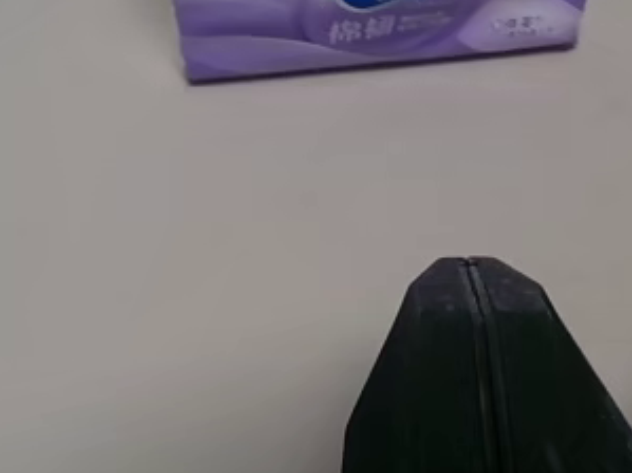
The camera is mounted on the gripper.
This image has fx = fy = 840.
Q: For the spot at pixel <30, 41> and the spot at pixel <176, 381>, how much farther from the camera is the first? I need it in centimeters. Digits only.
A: 7.1
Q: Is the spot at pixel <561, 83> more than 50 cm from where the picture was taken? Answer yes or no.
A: No
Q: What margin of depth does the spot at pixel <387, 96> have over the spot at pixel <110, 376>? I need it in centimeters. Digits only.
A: 5.0
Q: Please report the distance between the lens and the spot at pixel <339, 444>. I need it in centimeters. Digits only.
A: 17.0
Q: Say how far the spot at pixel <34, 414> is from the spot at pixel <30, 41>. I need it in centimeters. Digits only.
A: 12.3
